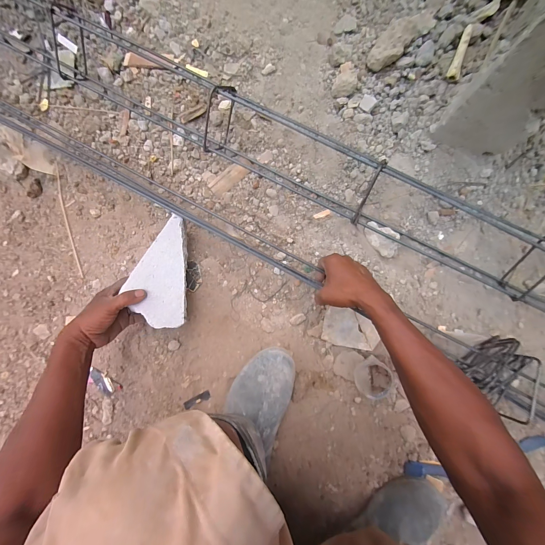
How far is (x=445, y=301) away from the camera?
0.53 m

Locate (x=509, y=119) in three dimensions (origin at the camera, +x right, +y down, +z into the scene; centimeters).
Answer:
(37.6, -24.3, 40.7)

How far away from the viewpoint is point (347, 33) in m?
0.55

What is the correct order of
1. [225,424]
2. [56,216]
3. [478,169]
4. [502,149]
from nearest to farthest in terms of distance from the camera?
[225,424] < [502,149] < [478,169] < [56,216]

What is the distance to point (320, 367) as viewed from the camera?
0.54 metres

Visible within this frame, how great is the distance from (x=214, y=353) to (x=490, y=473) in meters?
0.45

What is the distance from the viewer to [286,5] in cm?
56.0

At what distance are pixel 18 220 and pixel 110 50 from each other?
43.1 centimetres

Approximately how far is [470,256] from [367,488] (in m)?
0.51

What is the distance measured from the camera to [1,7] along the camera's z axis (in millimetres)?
566

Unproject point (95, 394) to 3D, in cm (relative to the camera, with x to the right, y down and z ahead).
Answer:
(-37.4, 25.8, 53.9)

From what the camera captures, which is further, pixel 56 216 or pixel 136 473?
pixel 56 216

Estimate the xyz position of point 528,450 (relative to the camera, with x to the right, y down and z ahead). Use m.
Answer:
(0.503, 0.350, 0.503)

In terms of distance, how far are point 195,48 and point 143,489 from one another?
0.76m

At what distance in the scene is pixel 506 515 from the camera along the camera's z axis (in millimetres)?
222

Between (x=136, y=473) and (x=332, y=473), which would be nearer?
(x=136, y=473)

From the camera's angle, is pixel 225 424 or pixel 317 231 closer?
pixel 225 424

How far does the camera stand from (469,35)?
1.638ft

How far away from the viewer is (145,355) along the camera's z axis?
547mm

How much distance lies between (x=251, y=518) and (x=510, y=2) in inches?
35.48

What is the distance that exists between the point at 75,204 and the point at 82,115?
0.652ft

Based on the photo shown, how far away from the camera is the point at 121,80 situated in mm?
571

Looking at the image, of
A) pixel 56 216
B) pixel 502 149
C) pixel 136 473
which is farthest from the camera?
pixel 56 216
